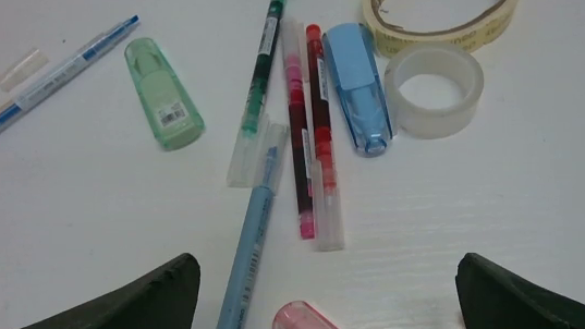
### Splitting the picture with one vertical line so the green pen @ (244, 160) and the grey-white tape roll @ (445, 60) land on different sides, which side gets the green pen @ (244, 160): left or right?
Left.

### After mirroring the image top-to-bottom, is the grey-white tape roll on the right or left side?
Right.

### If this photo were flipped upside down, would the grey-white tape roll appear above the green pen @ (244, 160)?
No.

